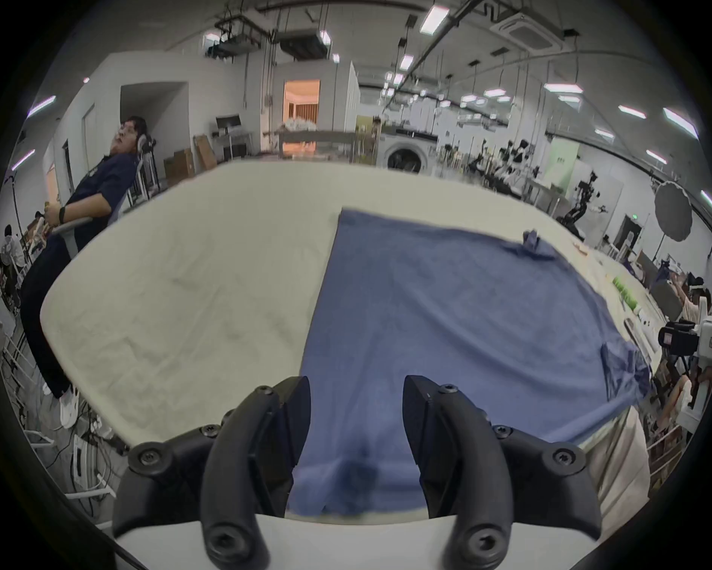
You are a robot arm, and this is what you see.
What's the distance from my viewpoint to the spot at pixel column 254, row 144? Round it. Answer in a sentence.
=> Along the camera's viewing axis, the spot at pixel column 254, row 144 is 500 centimeters out.
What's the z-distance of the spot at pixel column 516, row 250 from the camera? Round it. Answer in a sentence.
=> Seen from the camera, the spot at pixel column 516, row 250 lies at a depth of 40 centimeters.
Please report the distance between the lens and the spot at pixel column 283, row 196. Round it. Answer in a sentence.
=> The camera sees the spot at pixel column 283, row 196 at a depth of 50 centimeters.
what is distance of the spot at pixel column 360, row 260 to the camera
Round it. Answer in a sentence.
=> From the look of it, the spot at pixel column 360, row 260 is 31 centimeters from the camera.
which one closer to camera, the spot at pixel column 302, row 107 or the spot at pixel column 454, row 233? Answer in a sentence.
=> Looking at the spot at pixel column 302, row 107 and the spot at pixel column 454, row 233, what sits nearer the lens is the spot at pixel column 454, row 233.
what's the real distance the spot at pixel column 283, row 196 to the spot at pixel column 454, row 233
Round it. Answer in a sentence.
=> distance from the spot at pixel column 283, row 196 to the spot at pixel column 454, row 233 is roughly 42 centimeters
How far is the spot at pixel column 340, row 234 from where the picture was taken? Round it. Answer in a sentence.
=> Along the camera's viewing axis, the spot at pixel column 340, row 234 is 36 centimeters out.
